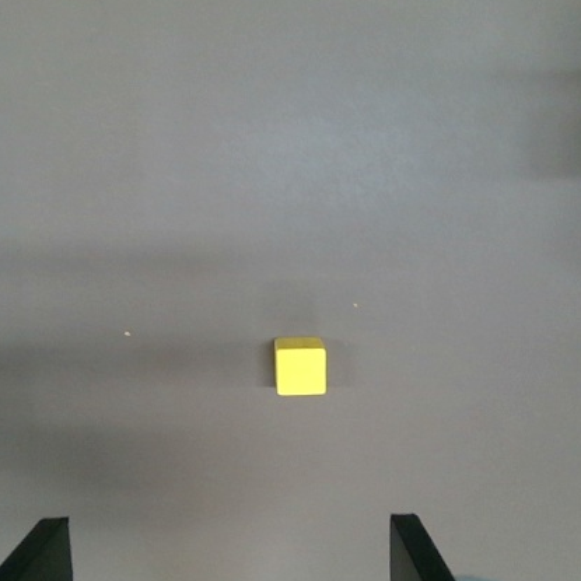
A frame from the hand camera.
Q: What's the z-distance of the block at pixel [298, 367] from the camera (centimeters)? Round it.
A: 55 centimeters
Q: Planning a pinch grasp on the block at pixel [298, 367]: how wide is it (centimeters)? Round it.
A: 5 centimeters
